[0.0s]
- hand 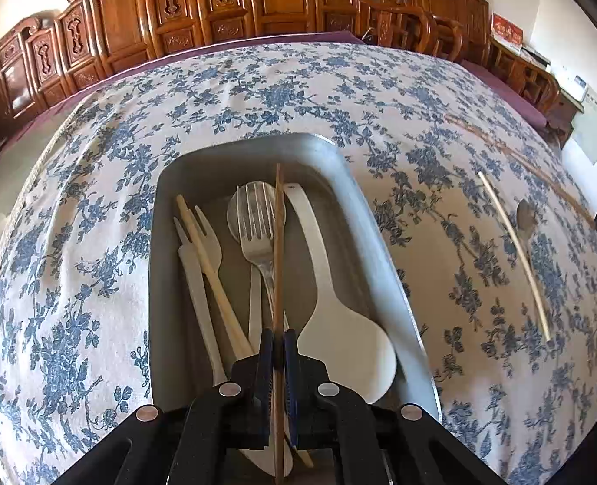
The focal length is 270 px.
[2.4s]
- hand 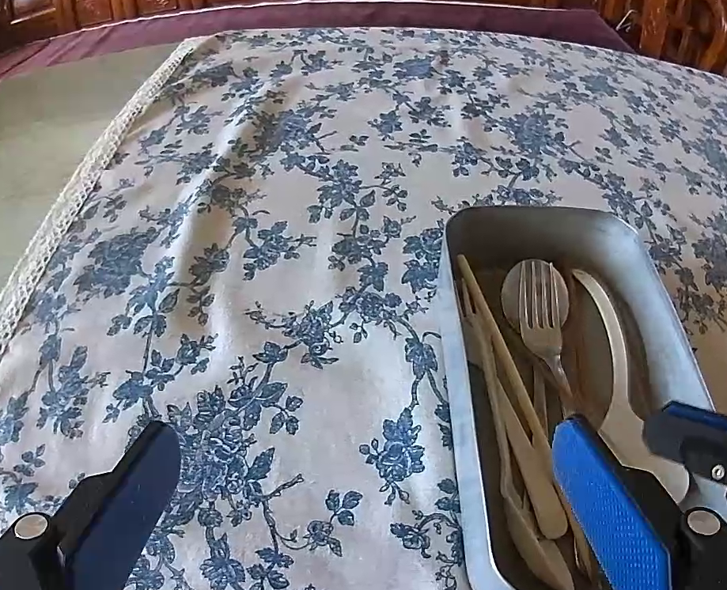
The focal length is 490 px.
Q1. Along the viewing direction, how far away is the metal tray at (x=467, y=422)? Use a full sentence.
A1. The metal tray at (x=467, y=422) appears at a camera distance of 189 millimeters.

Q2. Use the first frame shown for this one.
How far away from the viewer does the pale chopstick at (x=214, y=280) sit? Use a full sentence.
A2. Measured from the camera, the pale chopstick at (x=214, y=280) is 156 millimeters away.

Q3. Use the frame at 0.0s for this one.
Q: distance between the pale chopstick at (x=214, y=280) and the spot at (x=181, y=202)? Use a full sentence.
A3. Measured point to point, the pale chopstick at (x=214, y=280) and the spot at (x=181, y=202) are 59 millimeters apart.

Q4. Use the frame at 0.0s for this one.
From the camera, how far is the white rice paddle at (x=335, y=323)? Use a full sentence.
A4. The estimated depth of the white rice paddle at (x=335, y=323) from the camera is 144 millimeters.

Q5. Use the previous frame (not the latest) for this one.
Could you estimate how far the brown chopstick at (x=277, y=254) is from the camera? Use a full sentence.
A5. The estimated depth of the brown chopstick at (x=277, y=254) from the camera is 150 millimeters.

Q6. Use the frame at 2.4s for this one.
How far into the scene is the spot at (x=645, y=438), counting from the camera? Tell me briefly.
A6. The camera depth at the spot at (x=645, y=438) is 163 millimeters.

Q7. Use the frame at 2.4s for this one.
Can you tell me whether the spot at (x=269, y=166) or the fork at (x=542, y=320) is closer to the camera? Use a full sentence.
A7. For the spot at (x=269, y=166) versus the fork at (x=542, y=320), closer to the camera is the fork at (x=542, y=320).

